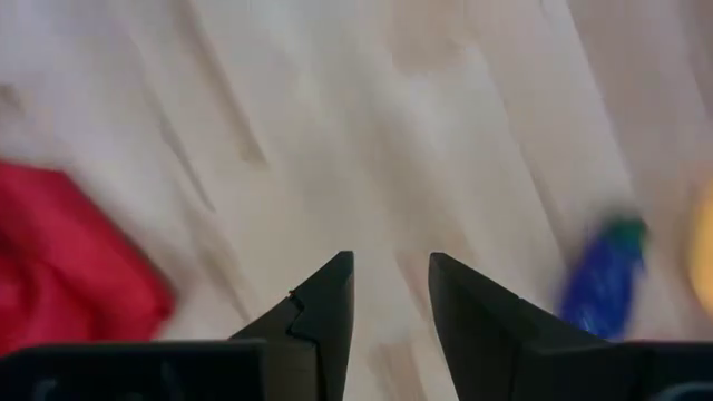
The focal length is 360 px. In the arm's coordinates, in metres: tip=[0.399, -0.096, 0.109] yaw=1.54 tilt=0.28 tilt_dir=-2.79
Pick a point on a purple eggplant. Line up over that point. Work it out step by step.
Purple eggplant: pixel (603, 277)
Spot straight below the gripper: (396, 221)
Gap right in the picture: about 0.105 m
Gap up in the picture: about -0.025 m
Picture right, in the arm's axes = (cos(yaw), sin(yaw)) = (cos(1.54), sin(1.54)) = (0.031, 1.000)
Picture up, in the arm's axes = (-sin(yaw), cos(yaw)) = (-1.000, 0.031)
Move = gap right * picture right + gap up * picture up = 0.105 * (0.031, 1.000) + (-0.025) * (-1.000, 0.031) = (0.028, 0.104) m
Goal = tip + move = (0.399, -0.096) + (0.028, 0.104) = (0.427, 0.008) m
Distance to move = sqrt(0.028^2 + 0.104^2) = 0.108 m
Lined up to begin with (within 0.02 m)? 0.108 >= 0.02, so no
